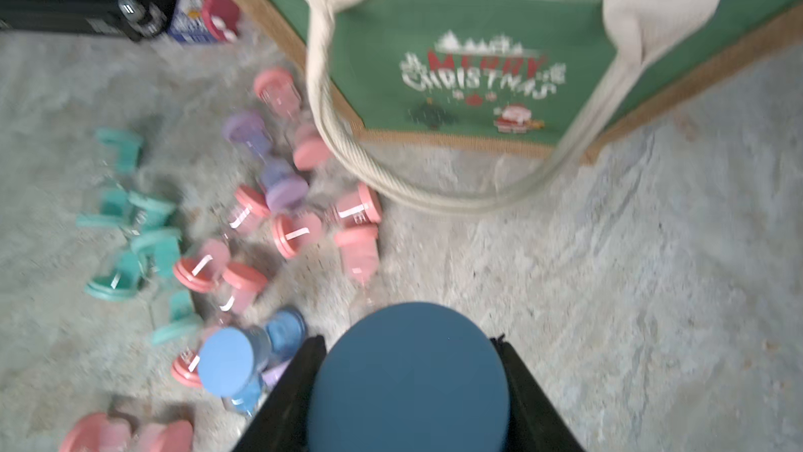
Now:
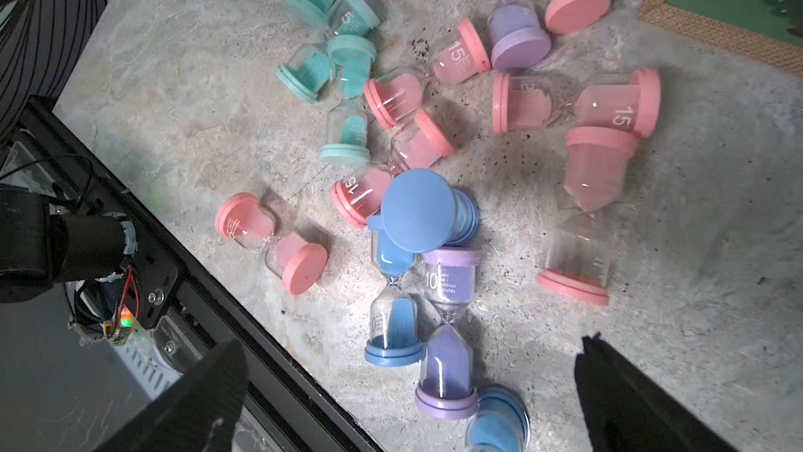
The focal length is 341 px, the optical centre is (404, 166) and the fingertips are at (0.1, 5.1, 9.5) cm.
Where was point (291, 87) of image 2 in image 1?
[104, 296]
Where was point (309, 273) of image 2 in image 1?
out of view
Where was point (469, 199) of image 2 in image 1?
[291, 313]
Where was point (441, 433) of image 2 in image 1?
out of view
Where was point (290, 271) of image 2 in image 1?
out of view
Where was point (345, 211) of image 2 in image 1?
[188, 381]
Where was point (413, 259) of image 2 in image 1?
[259, 387]
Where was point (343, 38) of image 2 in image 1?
[143, 237]
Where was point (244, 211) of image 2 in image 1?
[91, 433]
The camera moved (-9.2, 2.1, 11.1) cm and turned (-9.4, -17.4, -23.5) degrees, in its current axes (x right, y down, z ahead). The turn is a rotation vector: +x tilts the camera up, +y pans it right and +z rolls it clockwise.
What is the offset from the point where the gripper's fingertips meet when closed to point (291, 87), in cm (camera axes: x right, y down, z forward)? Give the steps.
Same point in image 1: (104, 296)
Lens distortion: small, but non-square pixels can throw off triangulation
Depth by eye ≈ 31.4 cm
Right of the camera ≈ -10.4 cm
Down from the camera ≈ -6.8 cm
From the fingertips = (right, down, depth) − fingertips = (-10.4, -6.8, 31.4) − (0.1, 5.1, 9.5) = (-10.5, -11.9, 21.9) cm
Between the fingers? no
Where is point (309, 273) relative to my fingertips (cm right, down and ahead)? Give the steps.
Same point in image 1: out of view, so can't triangulate
Depth by eye ≈ 29.3 cm
Right of the camera ≈ -8.3 cm
Down from the camera ≈ 8.6 cm
From the fingertips = (right, down, depth) − fingertips = (-8.3, 8.6, 29.3) − (0.1, 5.1, 9.5) = (-8.4, 3.5, 19.8) cm
Between the fingers? no
